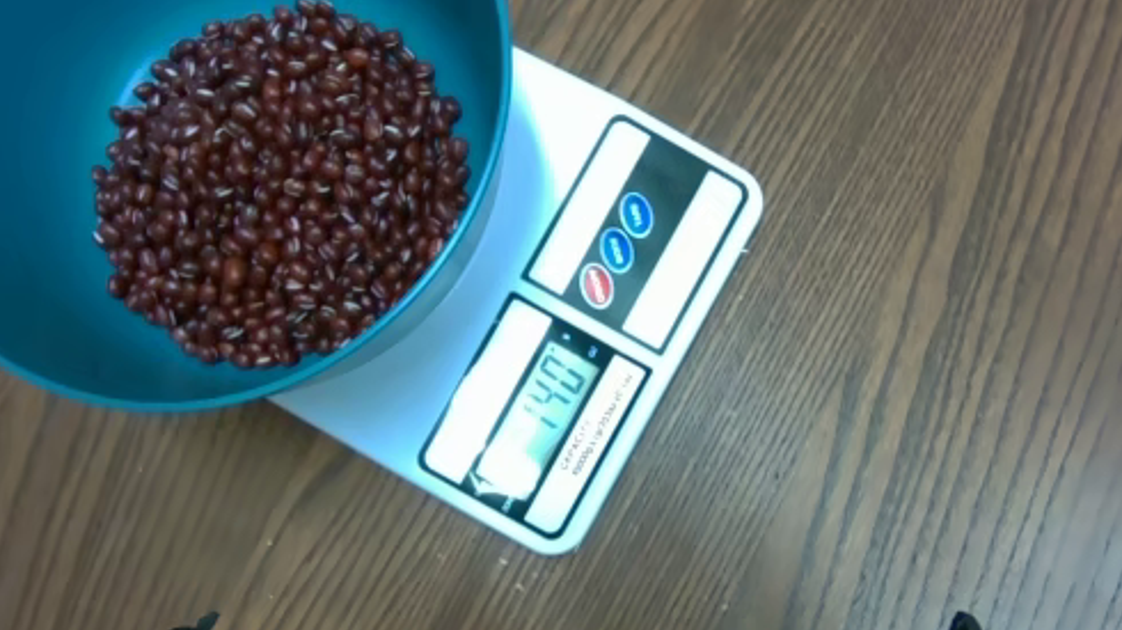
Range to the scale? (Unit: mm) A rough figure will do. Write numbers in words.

Two hundred fifty-four millimetres

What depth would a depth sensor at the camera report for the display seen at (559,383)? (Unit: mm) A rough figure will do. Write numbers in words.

Two hundred fifty-four millimetres

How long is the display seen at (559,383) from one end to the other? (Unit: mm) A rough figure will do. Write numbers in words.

Fifty-four millimetres

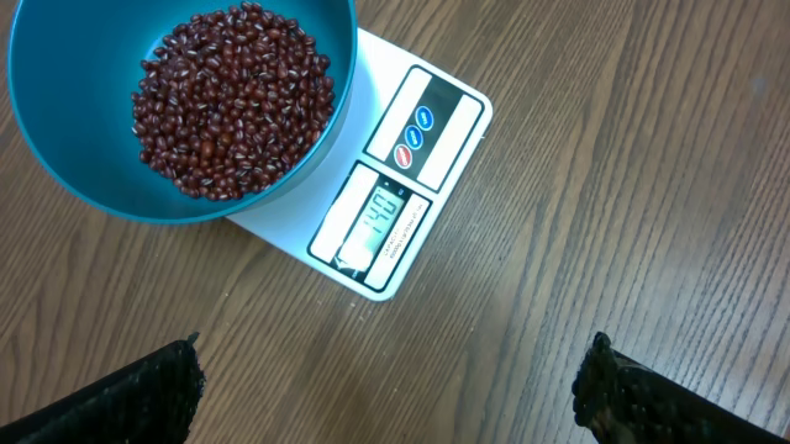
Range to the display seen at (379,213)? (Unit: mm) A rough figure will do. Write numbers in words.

Two hundred fifty-four millimetres

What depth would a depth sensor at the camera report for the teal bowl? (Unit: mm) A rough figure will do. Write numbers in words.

Two hundred thirteen millimetres

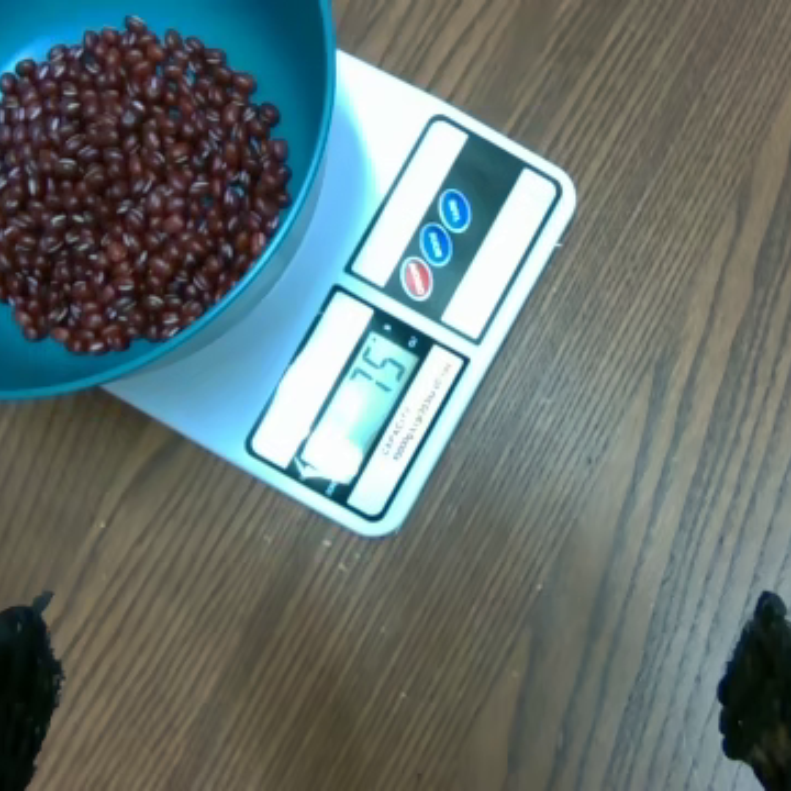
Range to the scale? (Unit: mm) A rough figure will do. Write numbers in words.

Two hundred fifty-five millimetres

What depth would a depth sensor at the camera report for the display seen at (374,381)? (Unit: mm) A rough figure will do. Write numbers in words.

Two hundred fifty-six millimetres

